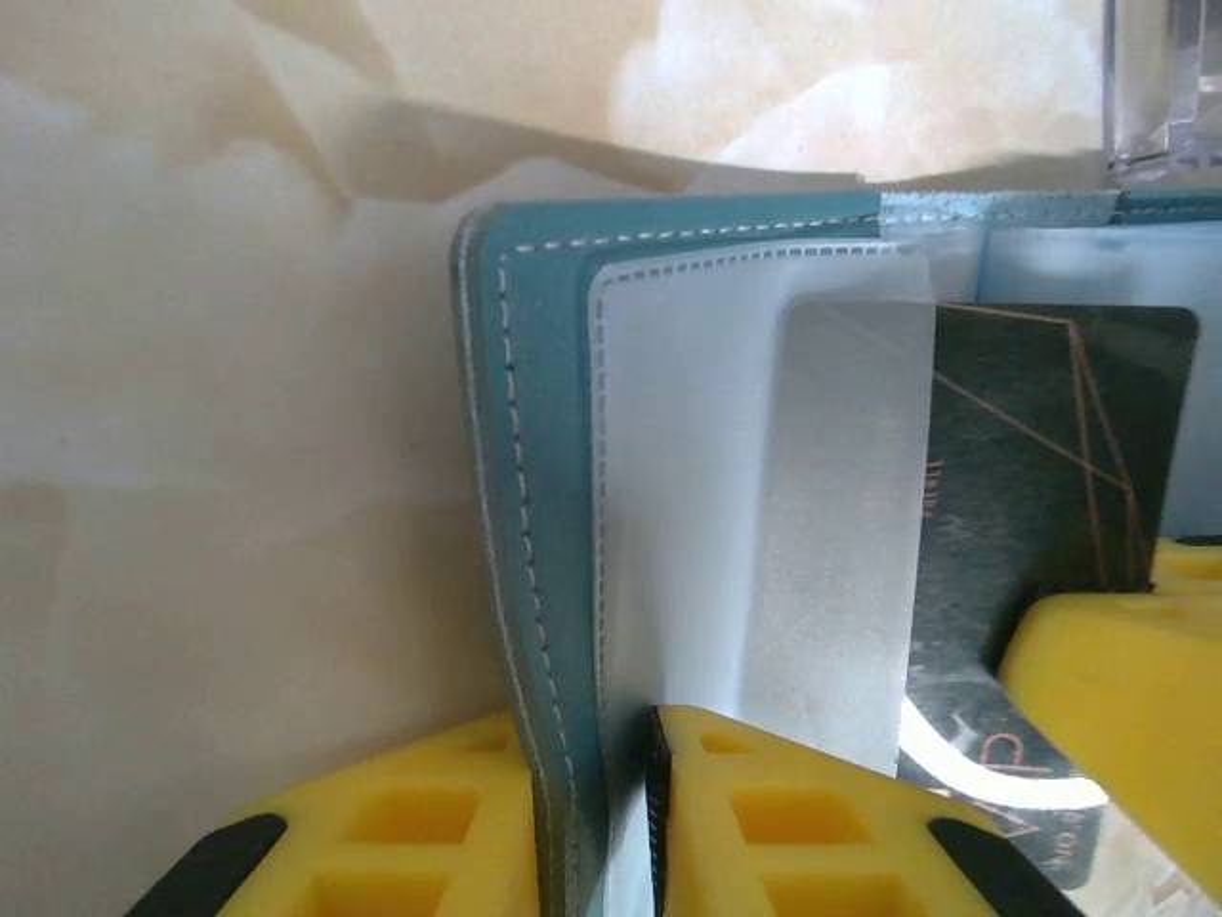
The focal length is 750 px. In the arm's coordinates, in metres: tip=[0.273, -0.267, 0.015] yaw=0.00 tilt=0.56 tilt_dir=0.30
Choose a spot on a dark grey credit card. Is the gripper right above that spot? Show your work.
Dark grey credit card: at (1049, 461)
Spot straight below the gripper: (604, 739)
Offset right in the picture ≈ 0.057 m
Offset up in the picture ≈ 0.032 m
Picture right, in the arm's axes = (cos(yaw), sin(yaw)) = (cos(0.00), sin(0.00)) = (1.000, 0.000)
Picture up, in the arm's axes = (-sin(yaw), cos(yaw)) = (0.000, 1.000)
Move = offset right × picture right + offset up × picture up = 0.057 × (1.000, 0.000) + 0.032 × (0.000, 1.000) = (0.057, 0.032) m
Target = tip + move = (0.273, -0.267) + (0.057, 0.032) = (0.330, -0.235) m
Distance to move = √(0.057² + 0.032²) = 0.065 m
Lined up (within 0.02 m)? 0.065 ≥ 0.02, so no
